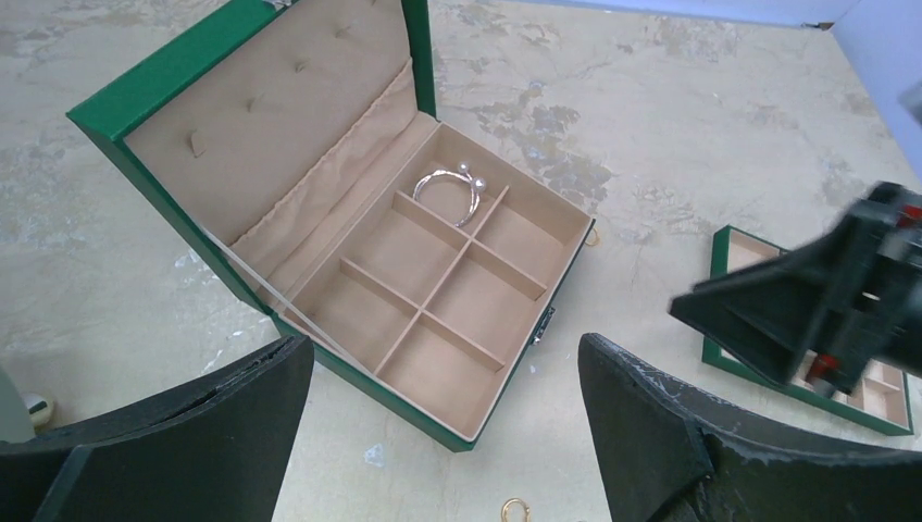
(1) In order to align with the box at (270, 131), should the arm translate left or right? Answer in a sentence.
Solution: I'm going with left.
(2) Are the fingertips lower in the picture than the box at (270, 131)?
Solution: Yes.
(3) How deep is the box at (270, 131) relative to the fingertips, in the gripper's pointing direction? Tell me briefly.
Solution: Approx. 16.4 cm.
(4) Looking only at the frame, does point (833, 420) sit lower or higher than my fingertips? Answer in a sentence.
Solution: Point (833, 420) is lower in the frame.
